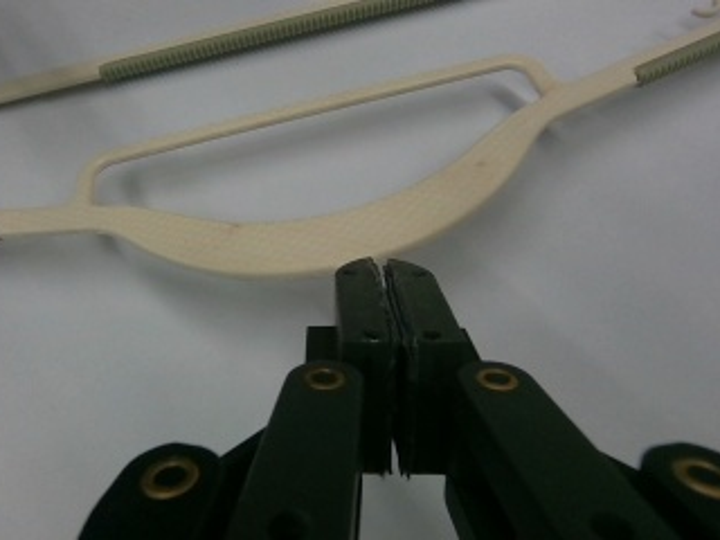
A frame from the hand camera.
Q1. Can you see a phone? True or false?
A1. False

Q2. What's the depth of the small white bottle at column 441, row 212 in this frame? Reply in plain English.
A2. This photo doesn't show any small white bottle.

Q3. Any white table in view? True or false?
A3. True

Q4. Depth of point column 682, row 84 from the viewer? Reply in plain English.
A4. 17.3 cm.

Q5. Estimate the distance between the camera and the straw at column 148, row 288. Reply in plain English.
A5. I can't spot any straw.

